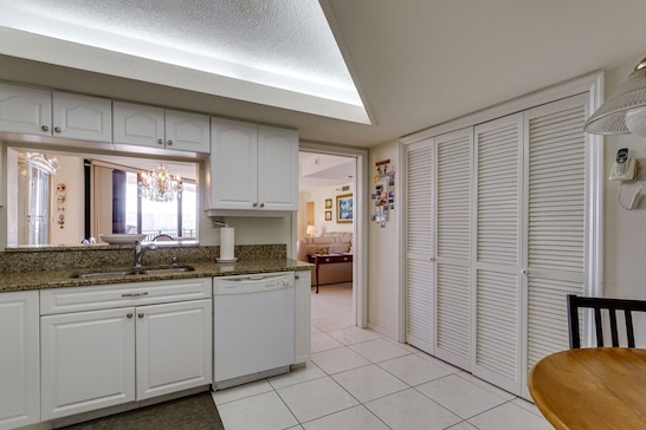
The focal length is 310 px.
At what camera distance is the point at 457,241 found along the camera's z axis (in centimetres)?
270

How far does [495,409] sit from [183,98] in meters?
3.02

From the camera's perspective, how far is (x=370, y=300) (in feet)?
12.2

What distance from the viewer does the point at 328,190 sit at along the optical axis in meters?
9.56

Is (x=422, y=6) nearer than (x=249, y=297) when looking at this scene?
Yes

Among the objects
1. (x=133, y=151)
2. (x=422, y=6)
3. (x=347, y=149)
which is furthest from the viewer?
(x=347, y=149)

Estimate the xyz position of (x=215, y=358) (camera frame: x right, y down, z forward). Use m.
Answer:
(-0.78, 1.05, 2.25)

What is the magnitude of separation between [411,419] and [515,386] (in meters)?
0.89

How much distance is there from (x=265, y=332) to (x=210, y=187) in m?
1.25

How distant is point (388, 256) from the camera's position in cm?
343

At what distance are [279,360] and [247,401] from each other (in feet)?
1.28

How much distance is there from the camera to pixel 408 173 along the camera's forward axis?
3251 millimetres

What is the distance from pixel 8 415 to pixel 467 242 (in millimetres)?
3222

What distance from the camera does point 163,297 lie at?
210 cm

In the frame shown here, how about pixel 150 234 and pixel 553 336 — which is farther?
pixel 150 234

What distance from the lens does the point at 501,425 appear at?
1.86 meters

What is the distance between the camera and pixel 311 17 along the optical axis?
1.80 meters

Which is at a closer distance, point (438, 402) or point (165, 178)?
point (438, 402)

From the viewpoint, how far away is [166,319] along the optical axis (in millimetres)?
2100

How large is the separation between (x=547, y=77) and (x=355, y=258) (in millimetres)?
2490

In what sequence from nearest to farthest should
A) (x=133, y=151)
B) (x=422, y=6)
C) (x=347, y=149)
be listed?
(x=422, y=6)
(x=133, y=151)
(x=347, y=149)

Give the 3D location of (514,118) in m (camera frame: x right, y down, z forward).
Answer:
(1.40, -0.70, 2.29)

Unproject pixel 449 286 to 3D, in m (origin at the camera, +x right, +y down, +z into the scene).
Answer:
(1.13, 0.65, 2.76)
